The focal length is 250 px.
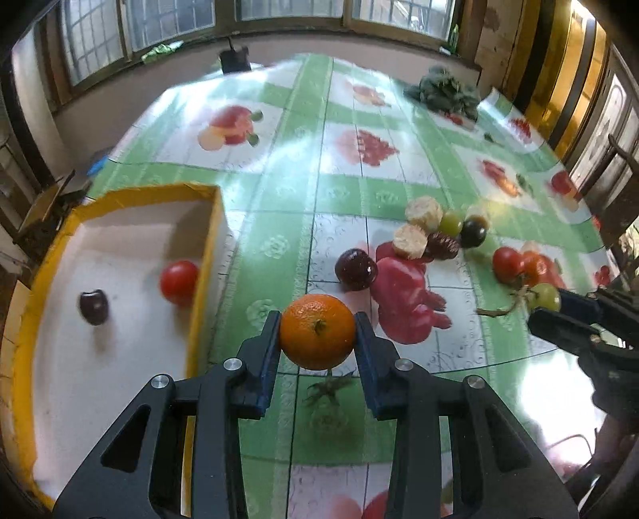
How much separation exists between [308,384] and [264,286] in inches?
3.00

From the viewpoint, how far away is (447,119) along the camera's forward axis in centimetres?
39.5

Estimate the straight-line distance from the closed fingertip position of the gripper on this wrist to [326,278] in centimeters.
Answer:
5.6

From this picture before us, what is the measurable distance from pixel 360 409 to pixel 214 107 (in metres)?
0.382

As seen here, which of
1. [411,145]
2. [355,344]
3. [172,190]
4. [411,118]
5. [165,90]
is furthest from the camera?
[165,90]

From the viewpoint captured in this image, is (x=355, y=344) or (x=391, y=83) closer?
(x=355, y=344)

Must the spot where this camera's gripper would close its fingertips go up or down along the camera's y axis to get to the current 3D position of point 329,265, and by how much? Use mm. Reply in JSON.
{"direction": "up", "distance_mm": 31}

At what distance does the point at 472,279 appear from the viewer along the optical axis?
0.613 ft

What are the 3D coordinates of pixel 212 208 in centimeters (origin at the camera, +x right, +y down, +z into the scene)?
(-8.5, -4.3, 18.6)

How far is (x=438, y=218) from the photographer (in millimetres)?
197

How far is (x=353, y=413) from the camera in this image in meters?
0.129

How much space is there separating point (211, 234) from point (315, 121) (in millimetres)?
260

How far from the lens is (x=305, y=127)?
304 mm

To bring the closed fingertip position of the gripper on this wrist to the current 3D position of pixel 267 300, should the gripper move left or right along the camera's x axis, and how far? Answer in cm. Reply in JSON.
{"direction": "left", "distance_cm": 3.4}

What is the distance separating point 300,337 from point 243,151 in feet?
0.798

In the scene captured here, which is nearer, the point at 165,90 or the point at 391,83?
the point at 391,83

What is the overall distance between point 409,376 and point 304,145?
0.283 meters

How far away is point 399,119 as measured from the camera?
35.7cm

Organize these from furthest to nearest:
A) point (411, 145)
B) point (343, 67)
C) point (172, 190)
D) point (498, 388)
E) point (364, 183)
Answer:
point (343, 67) → point (411, 145) → point (364, 183) → point (172, 190) → point (498, 388)

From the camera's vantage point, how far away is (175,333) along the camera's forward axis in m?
0.148

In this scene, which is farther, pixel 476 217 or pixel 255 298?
pixel 476 217

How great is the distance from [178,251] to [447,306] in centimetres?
22.4

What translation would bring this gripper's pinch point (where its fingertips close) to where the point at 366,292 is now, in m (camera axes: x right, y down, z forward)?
(0.036, -0.012, 0.047)

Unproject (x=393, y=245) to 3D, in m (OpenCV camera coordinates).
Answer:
(0.062, -0.012, 0.193)

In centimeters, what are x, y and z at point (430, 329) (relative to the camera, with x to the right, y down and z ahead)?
(8.3, 5.0, 16.1)

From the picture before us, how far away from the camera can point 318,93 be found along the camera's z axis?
1.137ft

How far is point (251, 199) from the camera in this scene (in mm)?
228
